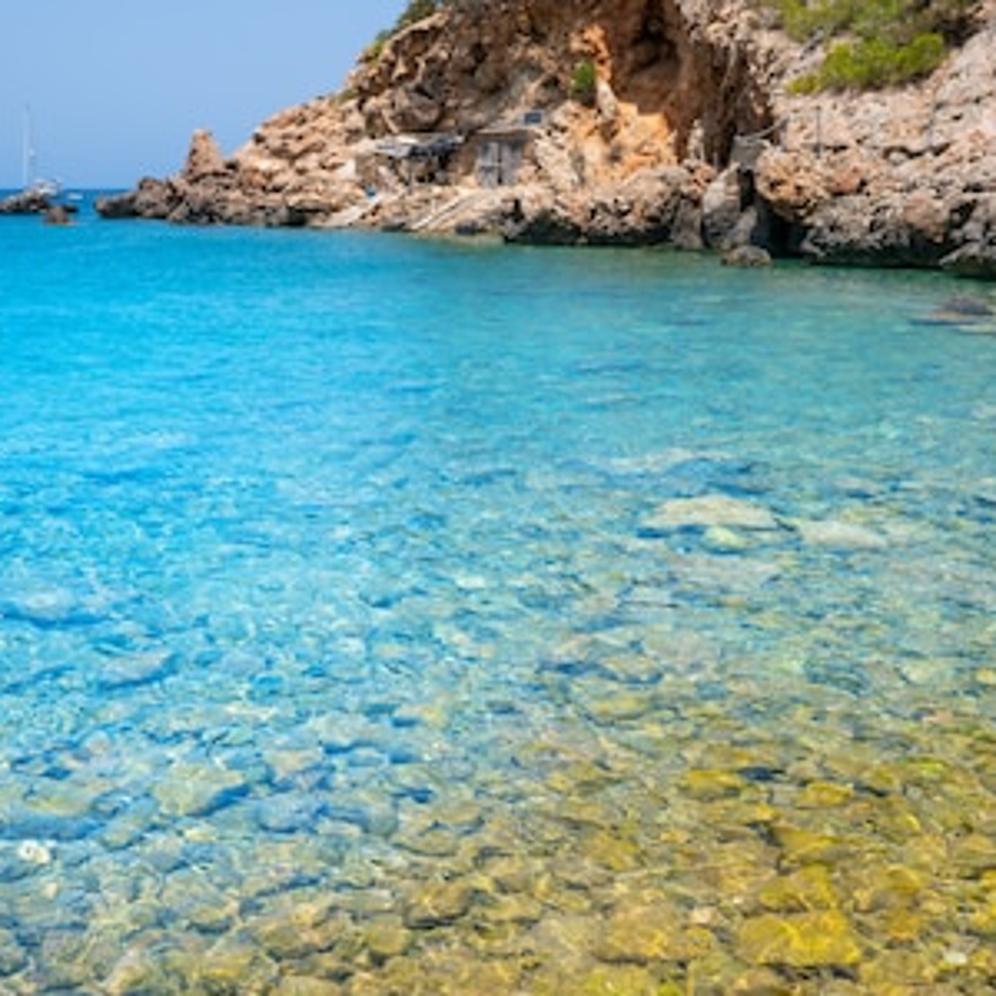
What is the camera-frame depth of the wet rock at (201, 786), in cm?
476.2
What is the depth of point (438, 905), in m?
3.961
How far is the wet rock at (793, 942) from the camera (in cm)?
369.5
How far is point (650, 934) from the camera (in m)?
3.754
